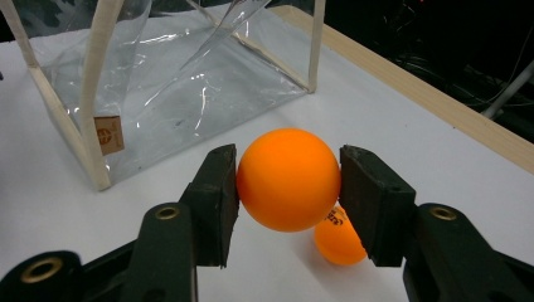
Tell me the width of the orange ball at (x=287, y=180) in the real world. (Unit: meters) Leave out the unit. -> 0.032
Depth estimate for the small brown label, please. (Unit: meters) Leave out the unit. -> 0.201
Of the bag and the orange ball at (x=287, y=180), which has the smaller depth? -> orange ball
